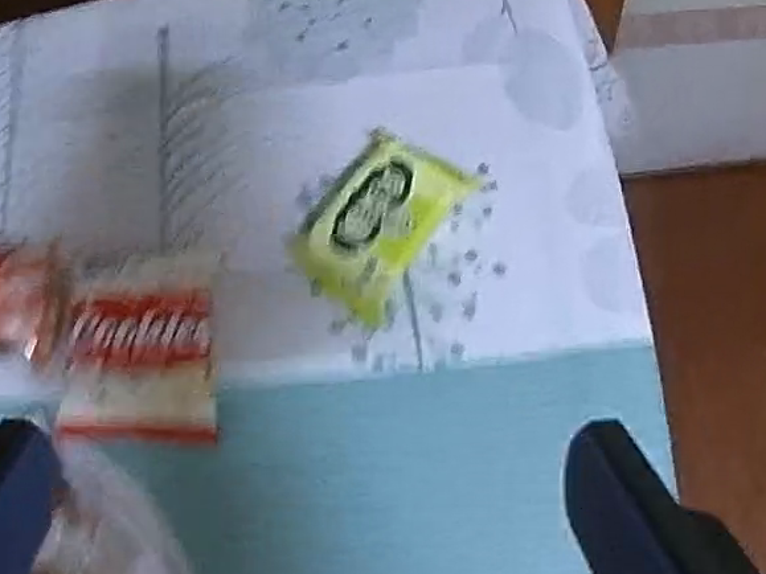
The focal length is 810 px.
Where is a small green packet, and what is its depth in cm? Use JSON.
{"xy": [389, 201], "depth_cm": 32.1}
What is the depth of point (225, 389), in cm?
32.2
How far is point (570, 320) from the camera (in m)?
0.306
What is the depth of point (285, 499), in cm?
30.1
